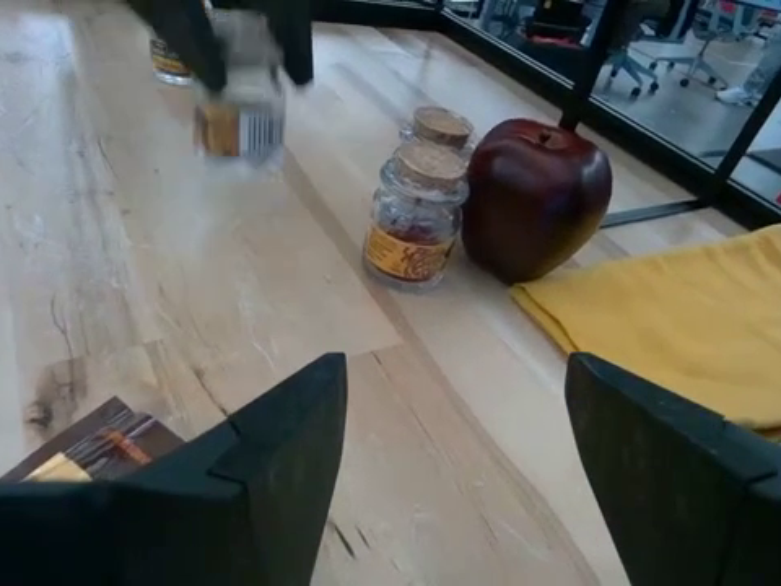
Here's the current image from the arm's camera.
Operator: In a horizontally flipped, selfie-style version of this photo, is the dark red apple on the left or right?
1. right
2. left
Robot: 2
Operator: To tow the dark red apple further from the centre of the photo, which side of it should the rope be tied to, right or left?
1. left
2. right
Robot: 2
